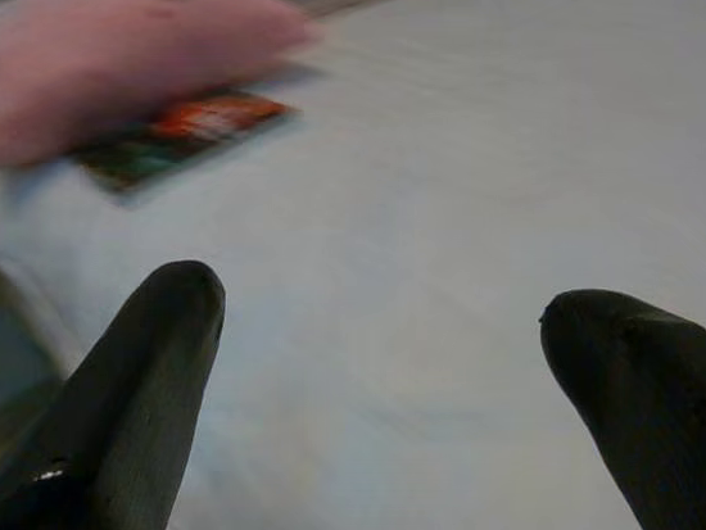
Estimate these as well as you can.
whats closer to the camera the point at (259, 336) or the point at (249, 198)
the point at (259, 336)

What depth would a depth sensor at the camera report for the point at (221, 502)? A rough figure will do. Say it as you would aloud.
twenty-five centimetres

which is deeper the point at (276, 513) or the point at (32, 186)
the point at (32, 186)

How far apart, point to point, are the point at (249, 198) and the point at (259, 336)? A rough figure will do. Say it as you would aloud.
seventeen centimetres

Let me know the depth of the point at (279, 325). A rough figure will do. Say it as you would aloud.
thirty-two centimetres

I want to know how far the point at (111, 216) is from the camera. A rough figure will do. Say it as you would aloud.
forty-seven centimetres

